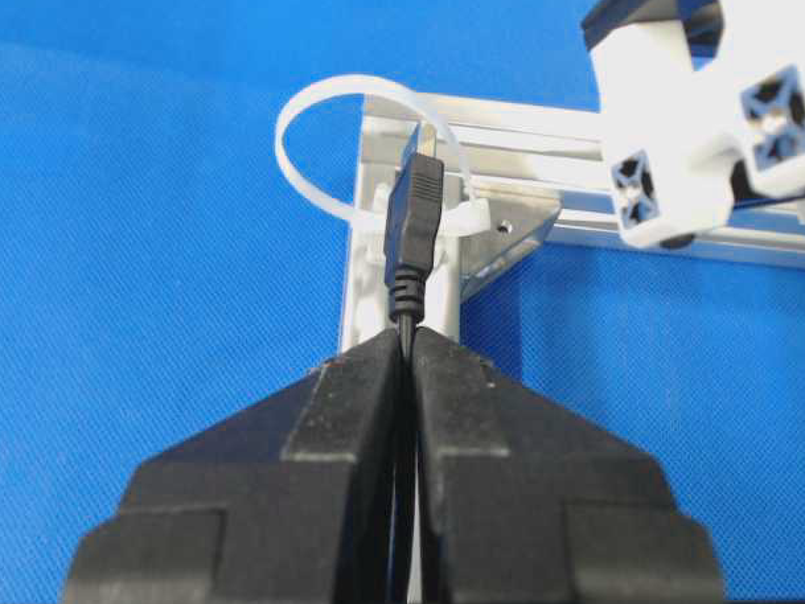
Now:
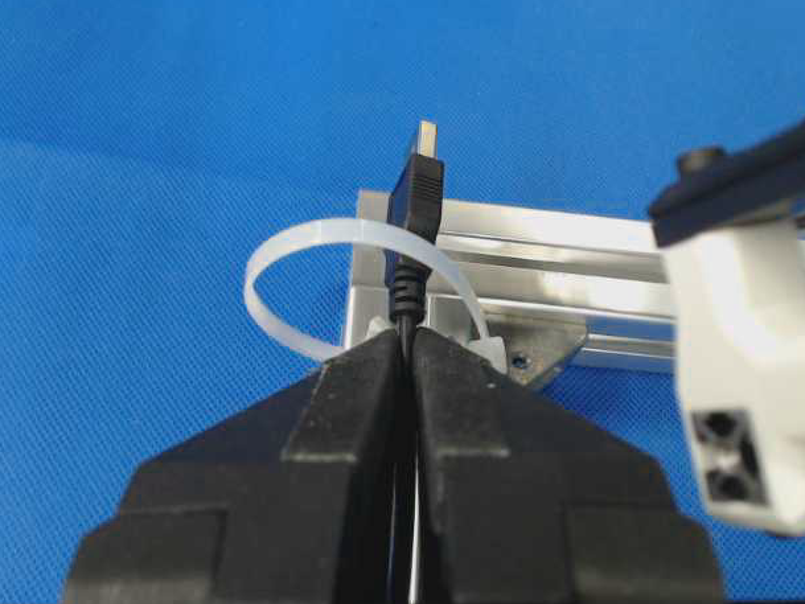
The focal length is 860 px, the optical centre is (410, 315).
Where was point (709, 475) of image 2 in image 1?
[624, 211]
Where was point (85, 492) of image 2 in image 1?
[137, 338]
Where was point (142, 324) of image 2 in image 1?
[180, 205]
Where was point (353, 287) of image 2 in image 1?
[362, 164]
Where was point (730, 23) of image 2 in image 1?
out of view
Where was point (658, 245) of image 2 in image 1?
[588, 47]
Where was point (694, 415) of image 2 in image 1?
[611, 174]
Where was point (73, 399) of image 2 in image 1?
[124, 265]
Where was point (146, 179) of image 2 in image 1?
[179, 85]
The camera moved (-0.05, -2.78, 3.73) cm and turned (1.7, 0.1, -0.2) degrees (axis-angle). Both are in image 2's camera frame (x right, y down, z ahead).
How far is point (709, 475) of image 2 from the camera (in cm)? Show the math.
Same point in image 1: (624, 211)
Lens distortion: small
With the camera's turn undone = (624, 211) rotated by (-1.7, -0.1, 0.2) degrees = (622, 238)
Disparity in y = 238 − 475 = -237 px
Pixels from centre = 238 − 315 = -77 px
Depth = (focal length × move down − pixels from centre × move ahead) ÷ disparity = (860 × (-2.78) − (-77) × 3.73) ÷ (-237) = (-2390.8 − (-287.21)) ÷ (-237) = -2103.59 ÷ (-237) = 8.9 cm
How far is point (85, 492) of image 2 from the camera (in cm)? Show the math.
Same point in image 1: (137, 338)
Lens distortion: small
With the camera's turn undone = (137, 338) rotated by (-1.7, -0.1, 0.2) degrees = (135, 363)
Disparity in y = 363 − 492 = -129 px
Pixels from centre = 363 − 315 = 48 px
Depth = (focal length × move down − pixels from centre × move ahead) ÷ disparity = (860 × (-2.78) − 48 × 3.73) ÷ (-129) = (-2390.8 − 179.04) ÷ (-129) = -2569.84 ÷ (-129) = 19.9 cm
